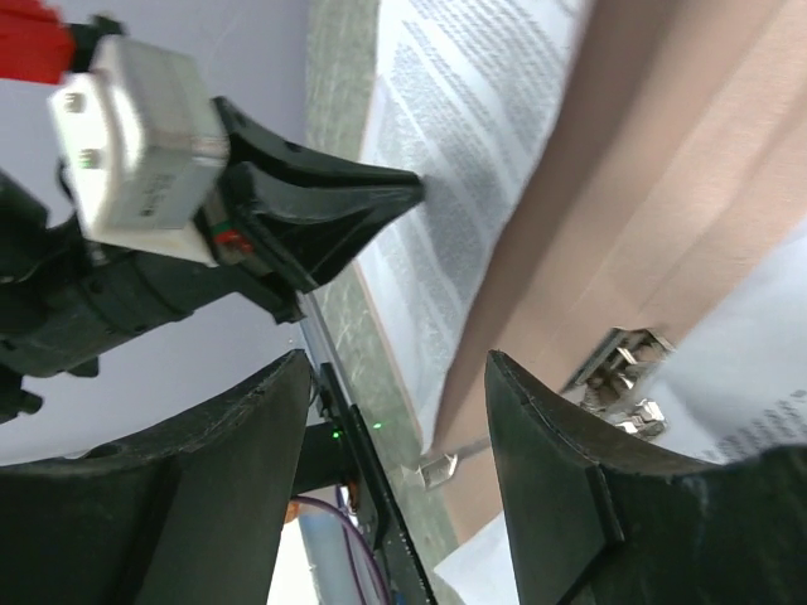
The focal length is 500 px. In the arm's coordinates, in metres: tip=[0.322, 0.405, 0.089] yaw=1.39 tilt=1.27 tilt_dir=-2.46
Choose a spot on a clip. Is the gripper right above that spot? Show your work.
Clip: pixel (618, 372)
Going straight down, the gripper lands at: (580, 337)
Error right in the picture ≈ 0.020 m
Error up in the picture ≈ -0.007 m
Picture right, in the arm's axes = (cos(yaw), sin(yaw)) = (cos(1.39), sin(1.39)) = (0.180, 0.984)
Picture up, in the arm's axes = (-sin(yaw), cos(yaw)) = (-0.984, 0.180)
Move = error right × picture right + error up × picture up = 0.020 × (0.180, 0.984) + (-0.007) × (-0.984, 0.180) = (0.010, 0.018) m
New position = tip + move = (0.322, 0.405) + (0.010, 0.018) = (0.332, 0.423) m
Distance to move = √(0.010² + 0.018²) = 0.021 m
Lined up (within 0.02 m)? 0.021 ≥ 0.02, so no
